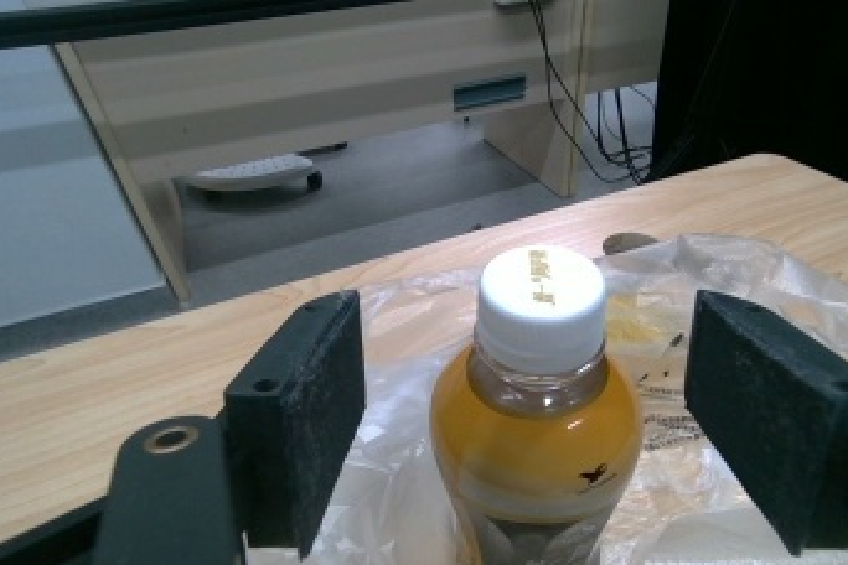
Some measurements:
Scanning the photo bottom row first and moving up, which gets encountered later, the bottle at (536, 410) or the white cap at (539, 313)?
the white cap
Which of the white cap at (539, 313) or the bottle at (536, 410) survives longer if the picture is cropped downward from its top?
the bottle
